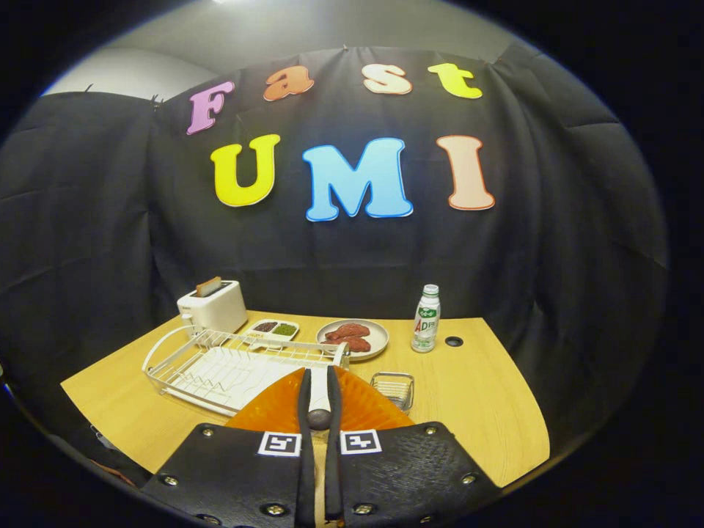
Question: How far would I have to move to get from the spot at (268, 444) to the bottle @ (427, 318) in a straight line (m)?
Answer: Approx. 0.534 m

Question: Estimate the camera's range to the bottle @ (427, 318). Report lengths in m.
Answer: Approx. 0.540 m

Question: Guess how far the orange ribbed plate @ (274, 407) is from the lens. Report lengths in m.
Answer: Approx. 0.086 m

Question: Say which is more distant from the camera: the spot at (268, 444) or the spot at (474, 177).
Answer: The spot at (474, 177)

